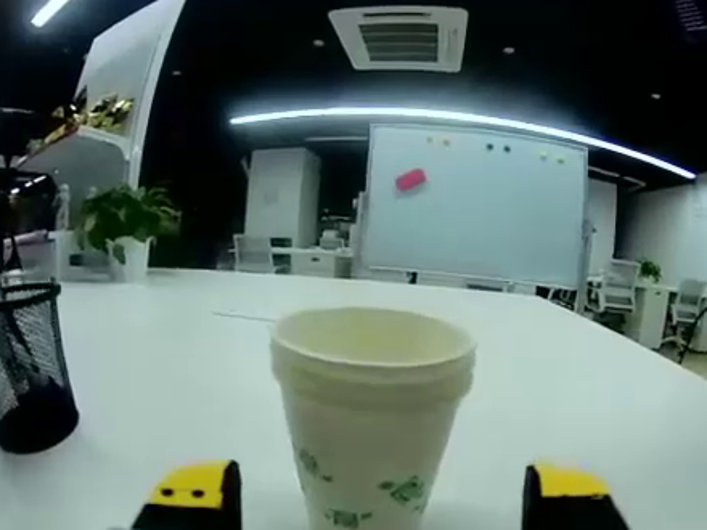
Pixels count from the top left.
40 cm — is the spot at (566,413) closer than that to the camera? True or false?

true

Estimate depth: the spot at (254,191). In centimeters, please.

583.4 cm

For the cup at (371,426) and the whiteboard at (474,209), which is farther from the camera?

the whiteboard

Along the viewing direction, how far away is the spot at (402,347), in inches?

5.3 in

